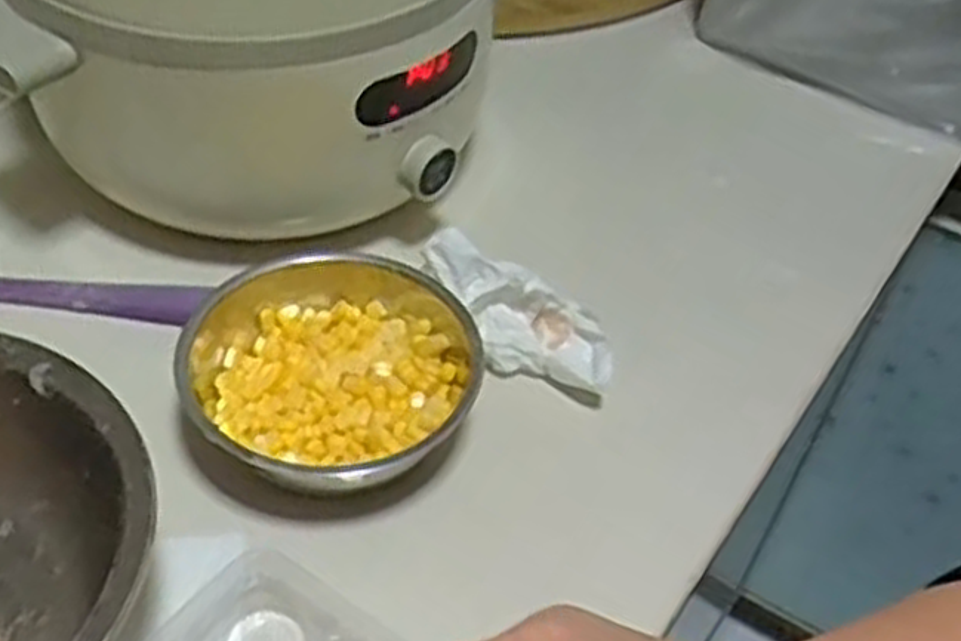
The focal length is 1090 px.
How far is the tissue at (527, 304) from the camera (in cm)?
57.1
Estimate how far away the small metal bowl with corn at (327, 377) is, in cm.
53.3
